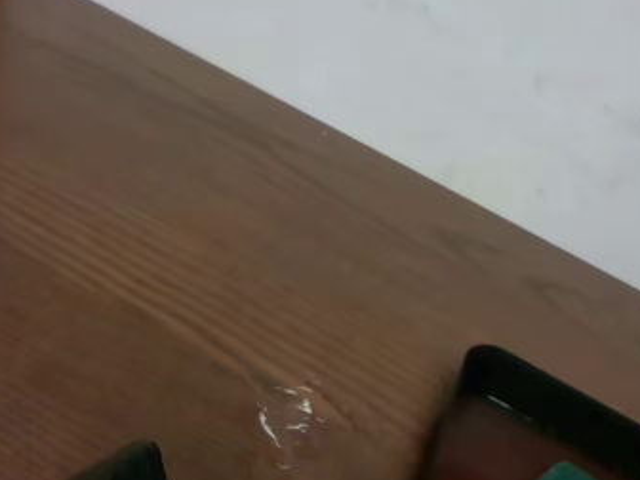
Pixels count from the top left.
| lens-to-spot at pixel (x=84, y=235) distance | 37.7 centimetres. |
| proximity winner the spot at pixel (x=134, y=229) vs the spot at pixel (x=229, y=372) | The spot at pixel (x=229, y=372). |
| estimated 3D distance, the spot at pixel (x=84, y=235) to the spot at pixel (x=330, y=122) | 30.7 centimetres. |
| the spot at pixel (x=20, y=151) camera distance | 42.1 centimetres. |
| the spot at pixel (x=402, y=14) z-depth | 55.1 centimetres. |
| Euclidean distance the spot at pixel (x=229, y=372) to the spot at pixel (x=134, y=229) | 12.0 centimetres. |
| the spot at pixel (x=551, y=168) z-depth | 56.0 centimetres. |
